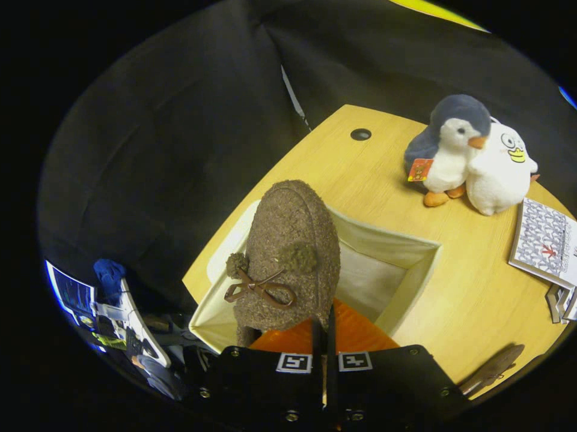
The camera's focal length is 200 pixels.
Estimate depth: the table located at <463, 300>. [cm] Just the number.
20.1
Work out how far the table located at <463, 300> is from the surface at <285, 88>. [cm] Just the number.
98.5
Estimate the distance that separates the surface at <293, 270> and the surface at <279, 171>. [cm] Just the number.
42.5
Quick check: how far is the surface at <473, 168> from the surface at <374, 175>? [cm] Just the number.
21.5
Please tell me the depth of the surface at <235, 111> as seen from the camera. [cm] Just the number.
63.9
